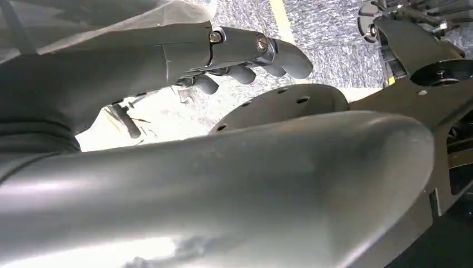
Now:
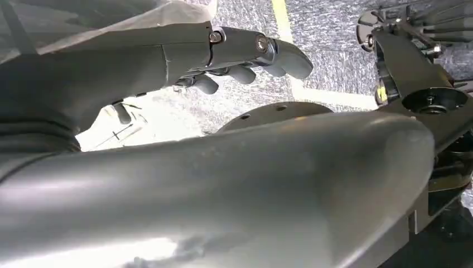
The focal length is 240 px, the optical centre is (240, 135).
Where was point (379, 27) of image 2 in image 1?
[381, 16]
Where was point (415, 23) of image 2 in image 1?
[418, 7]
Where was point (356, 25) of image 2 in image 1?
[357, 17]
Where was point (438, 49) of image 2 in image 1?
[445, 26]
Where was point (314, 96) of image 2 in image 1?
hidden
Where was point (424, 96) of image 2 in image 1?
[434, 71]
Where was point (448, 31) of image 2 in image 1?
[454, 12]
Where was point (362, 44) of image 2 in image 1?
[364, 36]
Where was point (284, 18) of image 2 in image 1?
[284, 18]
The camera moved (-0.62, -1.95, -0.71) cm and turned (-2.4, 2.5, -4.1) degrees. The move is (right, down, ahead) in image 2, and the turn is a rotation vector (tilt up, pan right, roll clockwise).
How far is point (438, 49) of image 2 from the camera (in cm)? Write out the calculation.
Match in image 1: (445, 26)
Lens distortion: small
With the camera's turn undone = (445, 26) rotated by (2.4, -2.5, 4.1) degrees = (438, 32)
Disparity in y = 32 − 49 = -17 px
Pixels from centre = 32 − 135 = -103 px
Depth = (focal length × move down − pixels from centre × move ahead) ÷ disparity = (240 × (-1.95) − (-103) × (-0.71)) ÷ (-17) = (-468 − 73.13) ÷ (-17) = -541.13 ÷ (-17) = 31.8 cm
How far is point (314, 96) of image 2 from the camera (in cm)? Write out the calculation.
Match in image 1: hidden, so can't triangulate
Depth ≈ 83.8 cm
